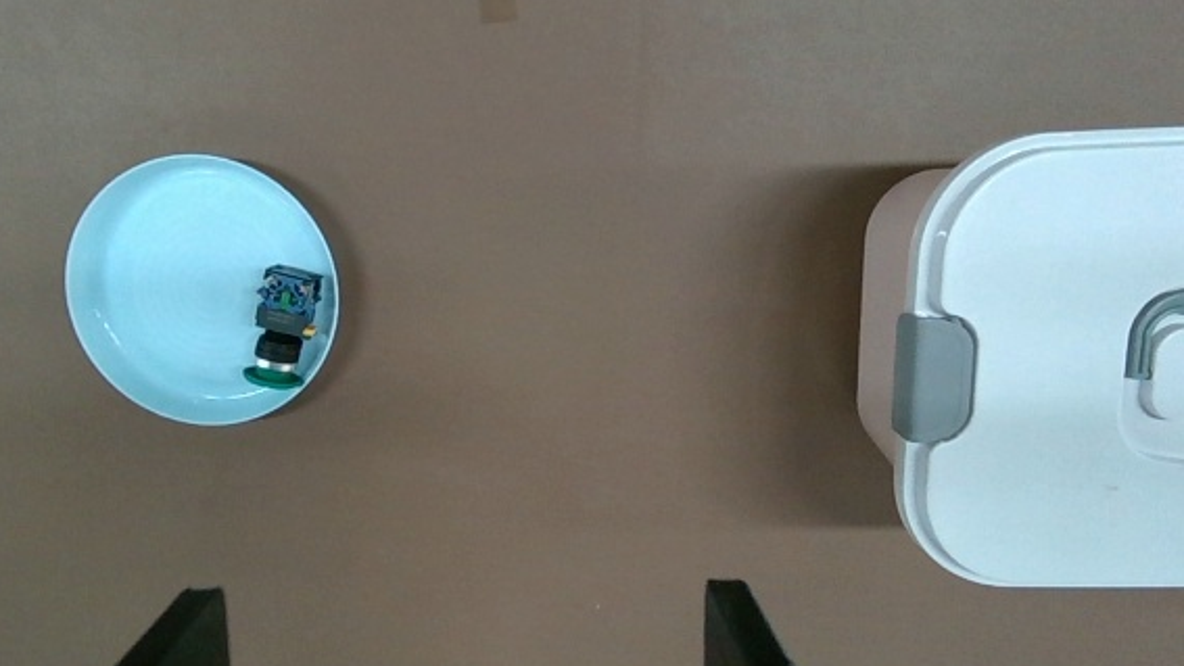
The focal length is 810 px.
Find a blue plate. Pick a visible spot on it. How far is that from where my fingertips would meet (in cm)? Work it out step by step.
Where the fingertips would meet: at (471, 598), depth: about 16.4 cm
Blue plate: at (174, 243), depth: about 55.6 cm
Ahead = object depth - fingertip depth = 55.6 - 16.4 = 39.2 cm
Right of the fingertips: about -23.0 cm
Down from the fingertips: about -9.7 cm
Straight-line distance = sqrt(ahead^2 + right^2 + down^2) = sqrt(39.2^2 + (-23.0)^2 + (-9.7)^2) = 46.5 cm
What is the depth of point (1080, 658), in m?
0.597
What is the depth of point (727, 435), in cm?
57.2
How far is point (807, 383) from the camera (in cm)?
56.3
